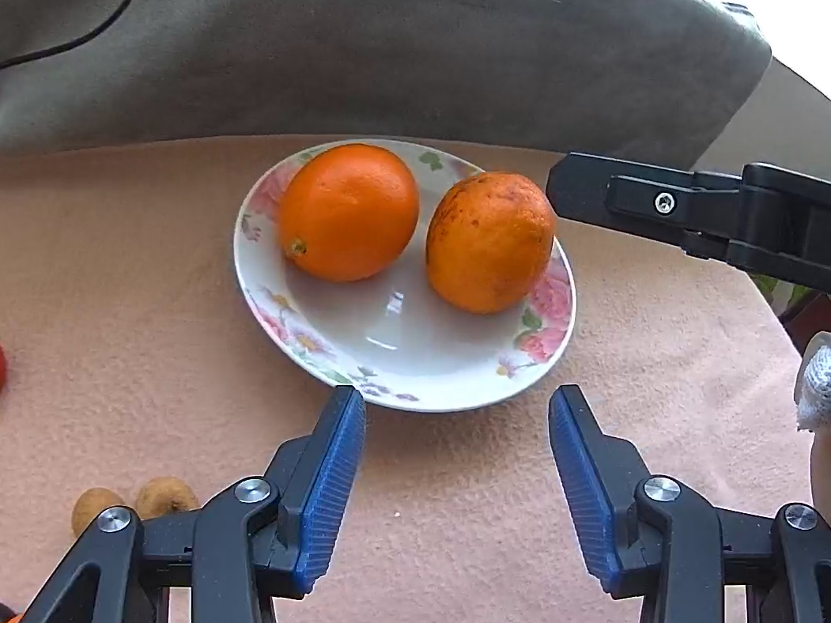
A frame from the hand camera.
Q: Suppose a gust pushed the smooth orange at (349, 212) rightward in the camera's view. Would that bring it nearer to the speckled orange at (489, 243) side to side?
A: yes
Q: If you rotated the image a half turn, which side of the speckled orange at (489, 243) would the smooth orange at (349, 212) be on, left or right?
A: right
